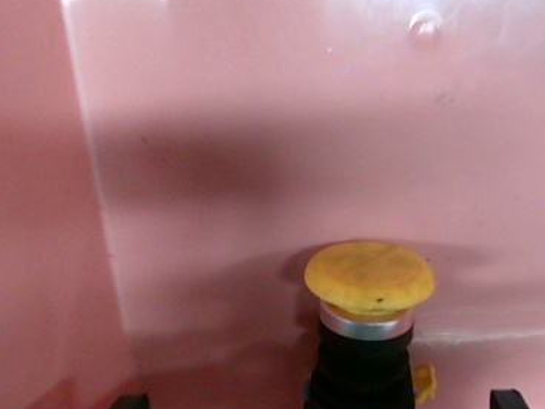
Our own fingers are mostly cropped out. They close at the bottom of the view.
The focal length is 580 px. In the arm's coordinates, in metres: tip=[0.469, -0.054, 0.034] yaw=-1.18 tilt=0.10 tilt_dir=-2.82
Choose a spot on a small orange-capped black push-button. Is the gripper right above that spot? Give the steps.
Small orange-capped black push-button: pixel (364, 372)
Spot straight below the gripper: (323, 385)
Error right in the image ~ 0.013 m
Error up in the image ~ 0.007 m
Image right, in the arm's axes = (cos(yaw), sin(yaw)) = (cos(-1.18), sin(-1.18)) = (0.381, -0.925)
Image up, in the arm's axes = (-sin(yaw), cos(yaw)) = (0.925, 0.381)
Move = error right * image right + error up * image up = 0.013 * (0.381, -0.925) + 0.007 * (0.925, 0.381) = (0.011, -0.009) m
Target = tip + move = (0.469, -0.054) + (0.011, -0.009) = (0.480, -0.063) m
Length of the move = sqrt(0.011**2 + (-0.009)**2) = 0.014 m
Lined up (within 0.02 m)? 0.014 < 0.02, so yes
